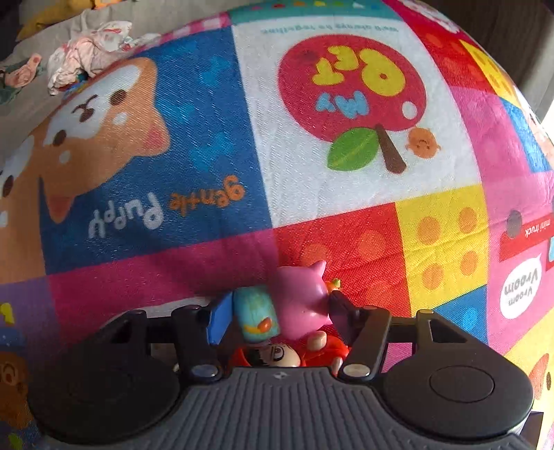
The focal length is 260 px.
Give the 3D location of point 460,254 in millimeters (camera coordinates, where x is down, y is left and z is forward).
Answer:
(18, -158, 187)

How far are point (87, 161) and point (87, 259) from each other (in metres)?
0.078

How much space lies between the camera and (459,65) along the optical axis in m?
0.187

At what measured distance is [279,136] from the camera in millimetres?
182

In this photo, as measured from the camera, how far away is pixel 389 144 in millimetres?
183

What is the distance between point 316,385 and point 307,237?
0.136m

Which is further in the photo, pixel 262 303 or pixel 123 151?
pixel 123 151

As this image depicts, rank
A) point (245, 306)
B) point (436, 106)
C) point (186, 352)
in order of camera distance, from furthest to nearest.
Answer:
point (436, 106)
point (245, 306)
point (186, 352)

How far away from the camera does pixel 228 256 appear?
0.583 feet

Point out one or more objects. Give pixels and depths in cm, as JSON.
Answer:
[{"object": "colourful play mat", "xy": [347, 195], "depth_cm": 18.4}, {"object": "red toy", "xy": [332, 349], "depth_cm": 12.9}]

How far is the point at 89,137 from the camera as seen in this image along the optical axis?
158mm

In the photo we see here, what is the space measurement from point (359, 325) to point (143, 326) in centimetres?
8.0

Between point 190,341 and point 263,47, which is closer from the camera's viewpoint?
point 190,341

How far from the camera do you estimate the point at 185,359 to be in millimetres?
60

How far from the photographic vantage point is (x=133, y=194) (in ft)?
0.542

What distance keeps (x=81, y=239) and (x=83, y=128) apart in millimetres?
94

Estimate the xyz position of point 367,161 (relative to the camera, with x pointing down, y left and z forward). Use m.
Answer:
(-0.056, -0.066, 0.183)

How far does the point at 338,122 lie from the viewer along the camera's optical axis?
0.601 feet
